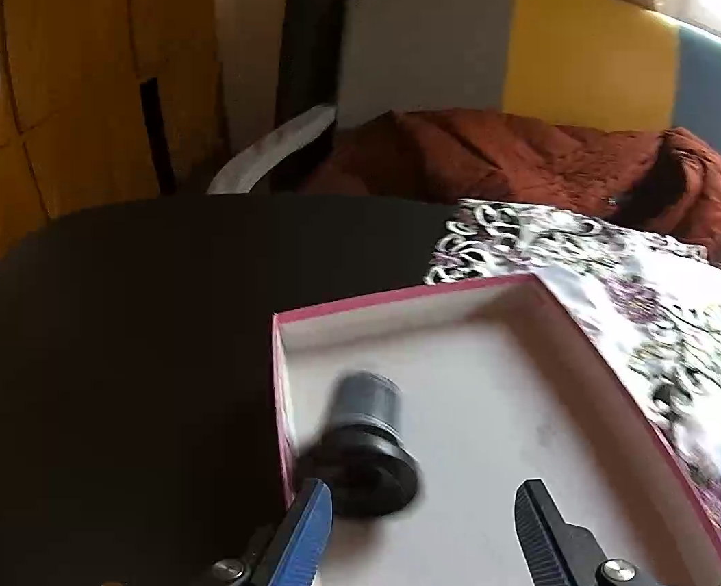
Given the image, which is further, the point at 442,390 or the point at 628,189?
the point at 628,189

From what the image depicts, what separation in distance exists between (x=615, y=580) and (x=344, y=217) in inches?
16.04

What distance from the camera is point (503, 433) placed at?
8.46 inches

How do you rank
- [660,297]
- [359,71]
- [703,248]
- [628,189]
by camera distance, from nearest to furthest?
[660,297] < [703,248] < [628,189] < [359,71]

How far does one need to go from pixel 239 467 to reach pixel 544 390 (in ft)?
0.619

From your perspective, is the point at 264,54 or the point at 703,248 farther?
the point at 264,54

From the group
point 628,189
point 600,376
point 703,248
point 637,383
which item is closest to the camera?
point 600,376

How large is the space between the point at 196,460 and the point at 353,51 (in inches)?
36.39

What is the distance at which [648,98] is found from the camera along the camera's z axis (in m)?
0.690

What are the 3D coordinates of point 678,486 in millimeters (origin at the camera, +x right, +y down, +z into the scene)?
(160, 92, 151)

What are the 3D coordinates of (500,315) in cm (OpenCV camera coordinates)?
(10.0, 1.5, 29.1)

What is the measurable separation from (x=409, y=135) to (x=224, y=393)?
0.601 metres

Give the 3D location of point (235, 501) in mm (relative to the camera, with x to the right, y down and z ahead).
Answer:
(-70, 107, 199)

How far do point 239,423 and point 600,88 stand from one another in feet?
3.005

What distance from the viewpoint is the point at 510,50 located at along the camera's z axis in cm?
75.9

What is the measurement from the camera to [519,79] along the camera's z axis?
2.553 feet

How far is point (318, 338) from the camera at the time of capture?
0.276m

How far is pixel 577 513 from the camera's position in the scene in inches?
6.72

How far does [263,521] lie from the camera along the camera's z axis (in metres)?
0.189

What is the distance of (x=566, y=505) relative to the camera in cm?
17.5

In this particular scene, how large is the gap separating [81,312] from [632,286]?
1.728 ft

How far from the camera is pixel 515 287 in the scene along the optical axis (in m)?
0.286

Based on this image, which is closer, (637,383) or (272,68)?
(637,383)
